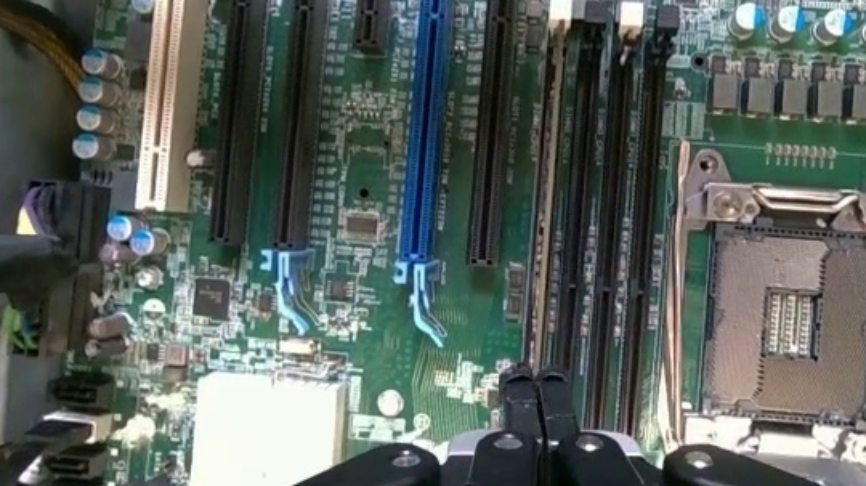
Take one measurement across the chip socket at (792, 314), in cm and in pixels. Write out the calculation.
Actual size ≈ 5.8 cm
Edge pixels: (786, 420), (797, 229)
Apparent size = √((797 − 786)² + (420 − 229)²) = 191 px
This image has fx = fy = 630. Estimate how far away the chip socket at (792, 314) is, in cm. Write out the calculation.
Distance from the camera = focal length × actual size / apparent size = 630 × 5.8 / 191 = 19.1 cm
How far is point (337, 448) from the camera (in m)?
0.20
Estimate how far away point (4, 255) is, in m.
0.14
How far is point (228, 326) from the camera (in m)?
0.20
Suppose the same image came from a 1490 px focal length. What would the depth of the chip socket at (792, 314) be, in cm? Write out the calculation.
Distance from the camera = focal length × actual size / apparent size = 1490 × 5.8 / 191 = 45.2 cm
